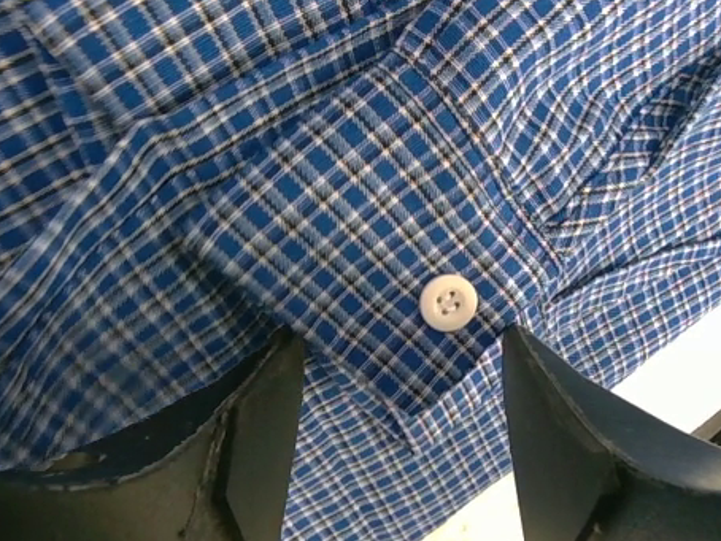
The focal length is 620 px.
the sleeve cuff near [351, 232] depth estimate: 121 mm.
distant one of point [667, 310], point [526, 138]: Point [667, 310].
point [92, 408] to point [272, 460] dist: 39 mm.
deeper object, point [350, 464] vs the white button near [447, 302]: Point [350, 464].
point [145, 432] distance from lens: 88 mm.
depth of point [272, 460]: 114 mm.
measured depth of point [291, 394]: 131 mm.
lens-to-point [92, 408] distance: 126 mm.
